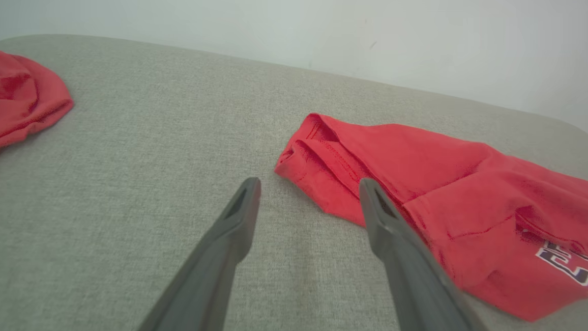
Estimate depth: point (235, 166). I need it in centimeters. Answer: roughly 20.1 cm
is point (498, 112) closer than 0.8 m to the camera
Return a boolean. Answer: true
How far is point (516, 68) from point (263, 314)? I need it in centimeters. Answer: roughly 78.1 cm
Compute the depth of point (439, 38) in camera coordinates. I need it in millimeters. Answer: roughly 524 mm
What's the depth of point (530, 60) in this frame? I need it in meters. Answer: roughly 0.565 m
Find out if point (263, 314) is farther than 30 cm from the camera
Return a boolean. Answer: false
